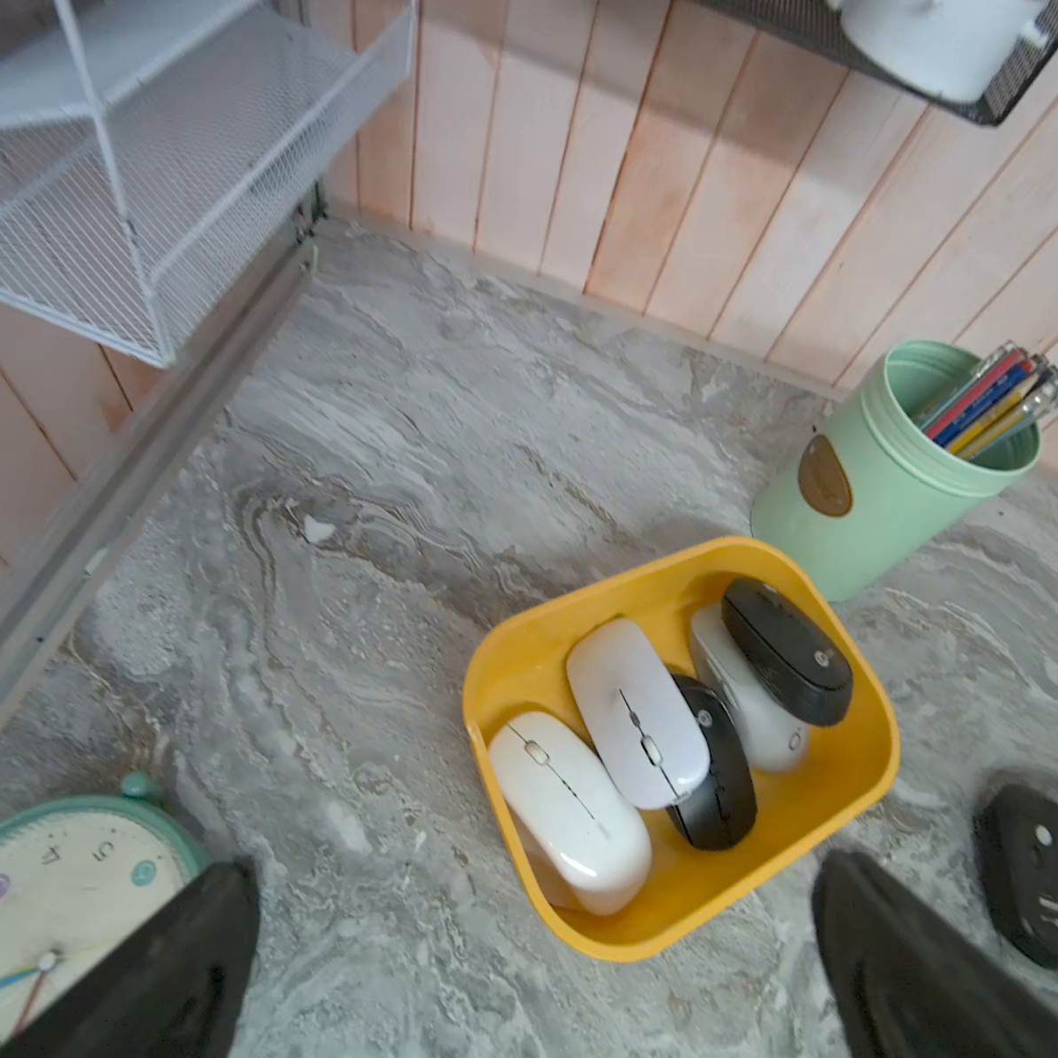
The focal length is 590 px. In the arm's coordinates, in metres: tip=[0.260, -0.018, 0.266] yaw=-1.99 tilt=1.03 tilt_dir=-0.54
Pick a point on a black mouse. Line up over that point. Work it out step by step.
Black mouse: pixel (801, 666)
Spot straight below the gripper: (436, 910)
Offset right in the picture ≈ 0.190 m
Offset up in the picture ≈ 0.110 m
Picture right, in the arm's axes = (cos(yaw), sin(yaw)) = (cos(-1.99), sin(-1.99)) = (-0.407, -0.913)
Picture up, in the arm's axes = (-sin(yaw), cos(yaw)) = (0.913, -0.407)
Move = offset right · picture right + offset up · picture up = 0.190 · (-0.407, -0.913) + 0.110 · (0.913, -0.407) = (0.023, -0.218) m
Goal = tip + move = (0.260, -0.018) + (0.023, -0.218) = (0.283, -0.236) m
Distance to move = √(0.023² + (-0.218)²) = 0.219 m
Lined up to begin with (within 0.02 m)? 0.219 ≥ 0.02, so no
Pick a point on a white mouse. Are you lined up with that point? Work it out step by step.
White mouse: pixel (578, 824)
Spot straight below the gripper: (436, 910)
Offset right in the picture ≈ 0.069 m
Offset up in the picture ≈ 0.036 m
Picture right, in the arm's axes = (cos(yaw), sin(yaw)) = (cos(-1.99), sin(-1.99)) = (-0.407, -0.913)
Picture up, in the arm's axes = (-sin(yaw), cos(yaw)) = (0.913, -0.407)
Move = offset right · picture right + offset up · picture up = 0.069 · (-0.407, -0.913) + 0.036 · (0.913, -0.407) = (0.005, -0.078) m
Goal = tip + move = (0.260, -0.018) + (0.005, -0.078) = (0.265, -0.096) m
Distance to move = √(0.005² + (-0.078)²) = 0.078 m
Lined up (within 0.02 m)? 0.078 ≥ 0.02, so no
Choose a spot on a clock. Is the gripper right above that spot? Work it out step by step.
Clock: pixel (61, 879)
Spot straight below the gripper: (436, 910)
Offset right in the picture ≈ -0.167 m
Offset up in the picture ≈ 0.010 m
Picture right, in the arm's axes = (cos(yaw), sin(yaw)) = (cos(-1.99), sin(-1.99)) = (-0.407, -0.913)
Picture up, in the arm's axes = (-sin(yaw), cos(yaw)) = (0.913, -0.407)
Move = offset right · picture right + offset up · picture up = -0.167 · (-0.407, -0.913) + 0.010 · (0.913, -0.407) = (0.077, 0.148) m
Goal = tip + move = (0.260, -0.018) + (0.077, 0.148) = (0.337, 0.130) m
Distance to move = √(0.077² + 0.148²) = 0.167 m
Lined up (within 0.02 m)? 0.167 ≥ 0.02, so no
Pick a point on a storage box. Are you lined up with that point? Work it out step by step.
Storage box: pixel (813, 799)
Spot straight below the gripper: (436, 910)
Offset right in the picture ≈ 0.208 m
Offset up in the picture ≈ 0.051 m
Picture right, in the arm's axes = (cos(yaw), sin(yaw)) = (cos(-1.99), sin(-1.99)) = (-0.407, -0.913)
Picture up, in the arm's axes = (-sin(yaw), cos(yaw)) = (0.913, -0.407)
Move = offset right · picture right + offset up · picture up = 0.208 · (-0.407, -0.913) + 0.051 · (0.913, -0.407) = (-0.038, -0.211) m
Goal = tip + move = (0.260, -0.018) + (-0.038, -0.211) = (0.222, -0.229) m
Distance to move = √((-0.038)² + (-0.211)²) = 0.214 m
Lined up (within 0.02 m)? 0.214 ≥ 0.02, so no
